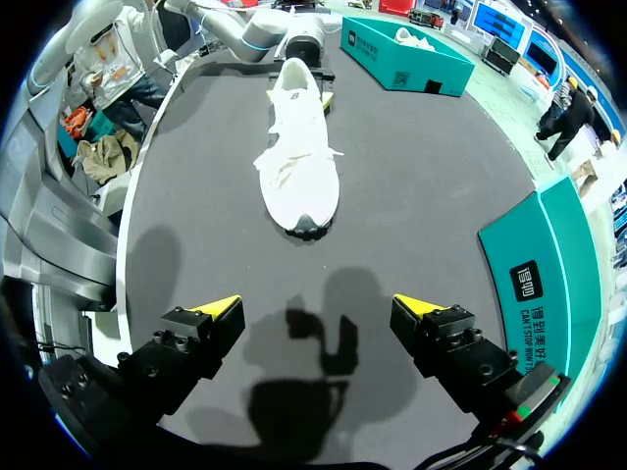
Pick the farther one: the surface at column 261, row 313 or the surface at column 234, row 101. Answer in JSON. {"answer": "surface at column 234, row 101"}
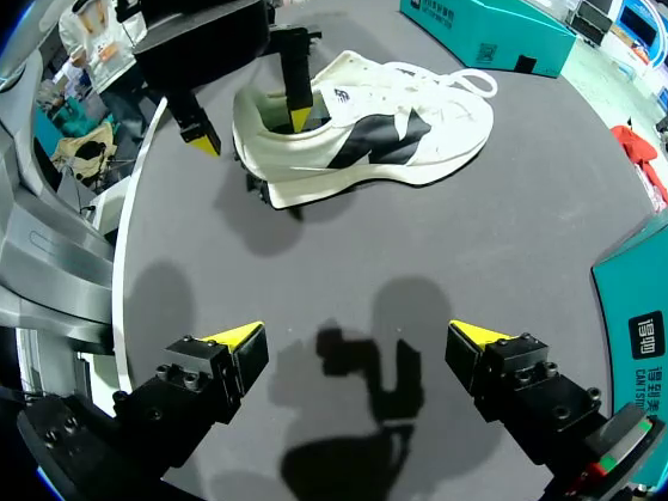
Pick the farther one: the whole shoe at column 369, row 128 or the surface at column 243, row 370. Answer in JSON. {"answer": "whole shoe at column 369, row 128"}
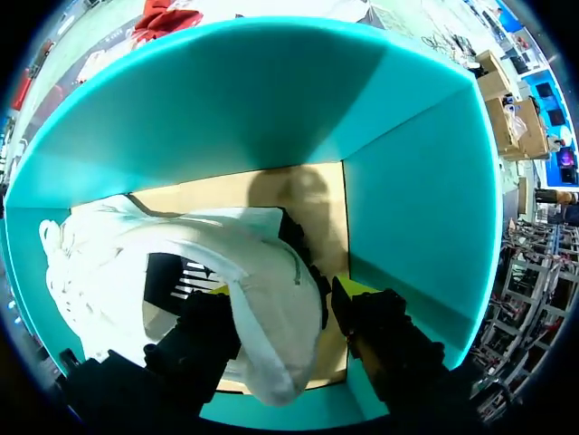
Pick the farther one: the surface at column 337, row 147 or the surface at column 231, row 127. Answer in JSON. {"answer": "surface at column 337, row 147"}
